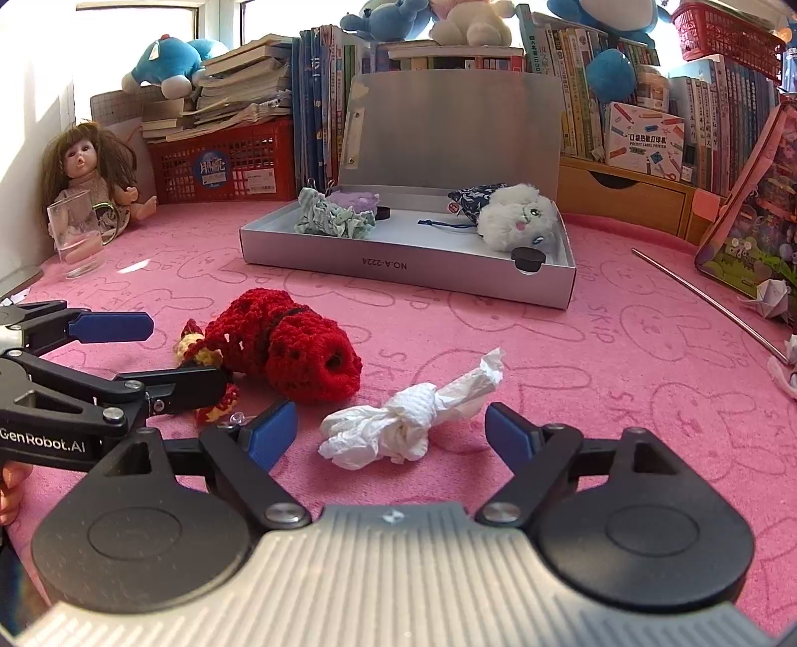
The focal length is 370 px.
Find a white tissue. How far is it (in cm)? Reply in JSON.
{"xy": [363, 434], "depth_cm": 13.8}
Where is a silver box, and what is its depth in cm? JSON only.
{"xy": [424, 133], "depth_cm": 47.2}
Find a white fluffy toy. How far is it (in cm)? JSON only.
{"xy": [516, 216], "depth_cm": 33.5}
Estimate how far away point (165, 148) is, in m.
0.606
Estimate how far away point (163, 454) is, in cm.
6.9
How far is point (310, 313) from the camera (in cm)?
17.7
